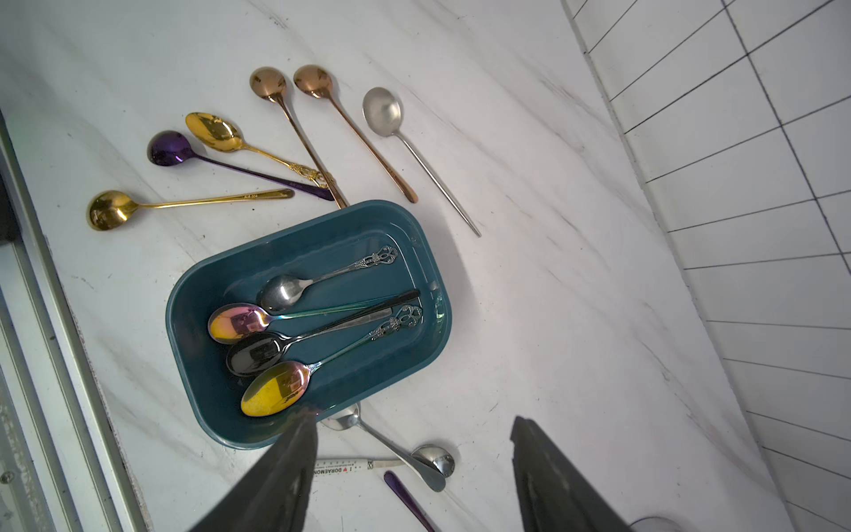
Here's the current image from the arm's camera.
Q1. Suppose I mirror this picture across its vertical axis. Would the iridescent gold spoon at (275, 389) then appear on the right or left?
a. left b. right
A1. b. right

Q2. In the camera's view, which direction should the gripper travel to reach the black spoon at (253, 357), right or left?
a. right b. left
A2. b. left

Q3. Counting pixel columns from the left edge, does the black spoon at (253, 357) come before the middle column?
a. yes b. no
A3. a. yes

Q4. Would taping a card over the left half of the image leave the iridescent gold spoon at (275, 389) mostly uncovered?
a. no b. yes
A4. a. no

